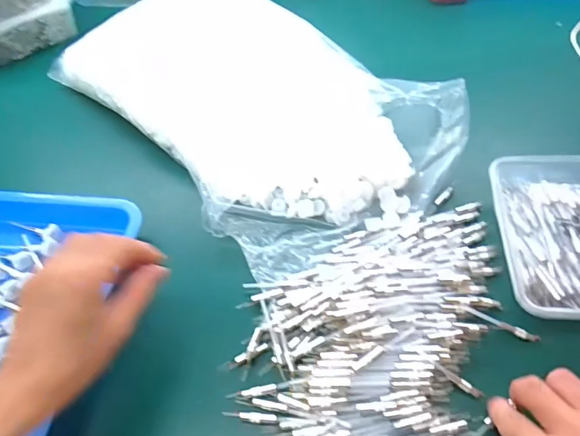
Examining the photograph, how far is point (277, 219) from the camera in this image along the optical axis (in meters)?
0.474

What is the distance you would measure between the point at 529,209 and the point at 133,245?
0.349 meters

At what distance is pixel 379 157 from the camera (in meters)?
0.495

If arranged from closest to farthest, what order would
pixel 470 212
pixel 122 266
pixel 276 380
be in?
pixel 122 266 → pixel 276 380 → pixel 470 212

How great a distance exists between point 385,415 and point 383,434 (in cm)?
1.3

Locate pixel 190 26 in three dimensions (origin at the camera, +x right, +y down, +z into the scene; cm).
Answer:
(-12.9, -24.8, 59.7)

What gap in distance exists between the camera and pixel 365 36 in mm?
822

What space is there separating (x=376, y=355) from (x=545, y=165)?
0.268 meters

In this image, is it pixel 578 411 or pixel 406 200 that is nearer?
pixel 578 411

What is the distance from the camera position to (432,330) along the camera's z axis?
0.363 m

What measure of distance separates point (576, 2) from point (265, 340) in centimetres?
66.7

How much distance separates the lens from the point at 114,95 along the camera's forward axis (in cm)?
56.3

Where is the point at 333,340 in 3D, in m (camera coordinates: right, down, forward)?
(0.036, 0.100, 0.370)

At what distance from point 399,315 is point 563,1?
1.940 ft

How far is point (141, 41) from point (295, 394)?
0.480 meters

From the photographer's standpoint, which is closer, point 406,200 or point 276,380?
point 276,380

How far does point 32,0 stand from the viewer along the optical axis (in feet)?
2.282

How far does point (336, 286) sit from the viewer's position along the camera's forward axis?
403 mm

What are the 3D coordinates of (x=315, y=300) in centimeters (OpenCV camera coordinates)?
(2.2, 7.2, 39.4)

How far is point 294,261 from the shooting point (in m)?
0.438

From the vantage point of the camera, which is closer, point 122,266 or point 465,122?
point 122,266

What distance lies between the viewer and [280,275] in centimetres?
43.0

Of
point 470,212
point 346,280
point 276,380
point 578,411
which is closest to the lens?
point 578,411
